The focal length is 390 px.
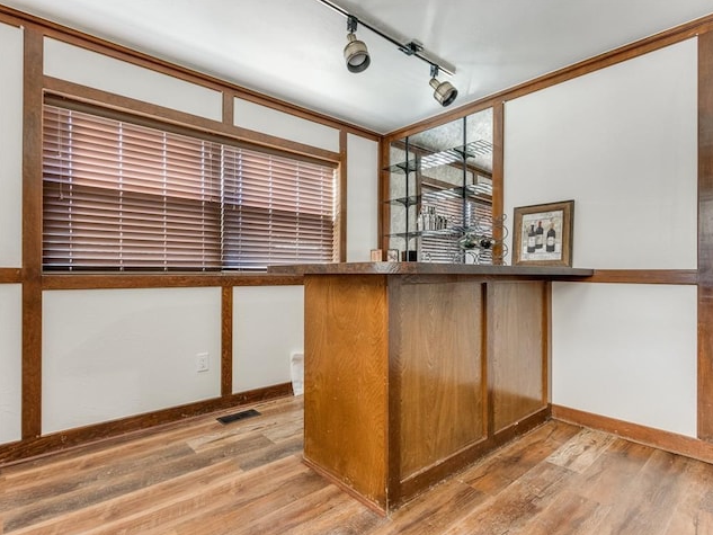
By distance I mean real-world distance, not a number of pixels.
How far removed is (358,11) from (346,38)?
0.88 ft

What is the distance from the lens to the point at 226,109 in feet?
9.63

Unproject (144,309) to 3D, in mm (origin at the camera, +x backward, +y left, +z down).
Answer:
(-2585, 1398, 276)

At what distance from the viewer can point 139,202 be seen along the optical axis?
8.55 feet

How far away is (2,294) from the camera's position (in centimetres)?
212

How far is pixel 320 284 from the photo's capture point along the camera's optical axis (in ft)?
6.57

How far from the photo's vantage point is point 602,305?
2.56 m

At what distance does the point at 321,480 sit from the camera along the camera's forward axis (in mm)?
1943

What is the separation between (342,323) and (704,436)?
2113 millimetres

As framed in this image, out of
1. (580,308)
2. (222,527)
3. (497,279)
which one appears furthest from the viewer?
(580,308)

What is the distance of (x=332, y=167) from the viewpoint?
3691 millimetres

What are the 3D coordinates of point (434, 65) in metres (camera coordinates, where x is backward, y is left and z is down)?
(-2.63, -0.52, -1.36)

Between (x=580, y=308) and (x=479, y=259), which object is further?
(x=479, y=259)

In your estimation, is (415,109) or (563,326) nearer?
(563,326)

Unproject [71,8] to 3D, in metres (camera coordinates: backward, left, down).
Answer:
(-2.14, 1.55, -1.41)

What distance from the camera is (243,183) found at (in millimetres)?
3114

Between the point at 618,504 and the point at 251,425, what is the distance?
207 centimetres

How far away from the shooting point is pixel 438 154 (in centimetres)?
354

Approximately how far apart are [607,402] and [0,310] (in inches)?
143

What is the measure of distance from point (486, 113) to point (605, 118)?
92 centimetres

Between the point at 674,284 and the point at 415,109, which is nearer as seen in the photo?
the point at 674,284

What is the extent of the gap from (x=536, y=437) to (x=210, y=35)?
10.4ft

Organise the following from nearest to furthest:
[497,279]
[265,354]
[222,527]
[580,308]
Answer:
[222,527] → [497,279] → [580,308] → [265,354]
